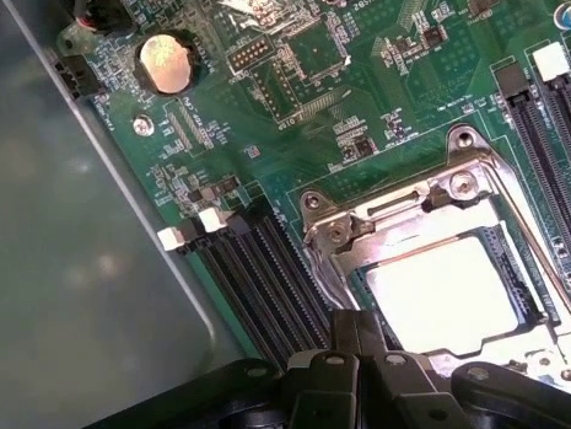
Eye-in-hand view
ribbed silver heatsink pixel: Not in frame.
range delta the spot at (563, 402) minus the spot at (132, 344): -0.080 meters.
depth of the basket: No basket in this image.
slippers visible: 0.
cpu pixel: (442, 291)
